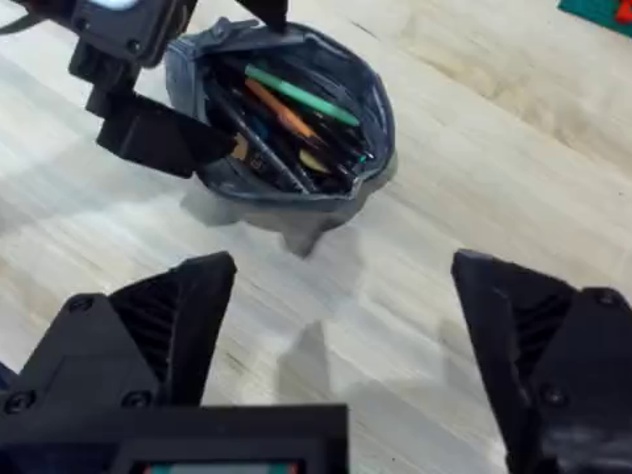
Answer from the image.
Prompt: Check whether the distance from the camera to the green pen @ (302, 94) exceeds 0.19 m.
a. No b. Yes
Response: b

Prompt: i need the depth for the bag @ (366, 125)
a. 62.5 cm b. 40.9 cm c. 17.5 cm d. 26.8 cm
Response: b

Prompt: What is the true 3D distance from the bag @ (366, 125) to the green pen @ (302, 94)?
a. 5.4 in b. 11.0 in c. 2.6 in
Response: c

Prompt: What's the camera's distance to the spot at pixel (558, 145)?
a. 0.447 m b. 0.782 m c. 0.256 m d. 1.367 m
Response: a

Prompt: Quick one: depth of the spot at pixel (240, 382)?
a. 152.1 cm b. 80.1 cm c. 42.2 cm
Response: c

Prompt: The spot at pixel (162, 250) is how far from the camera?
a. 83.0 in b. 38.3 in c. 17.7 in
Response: c

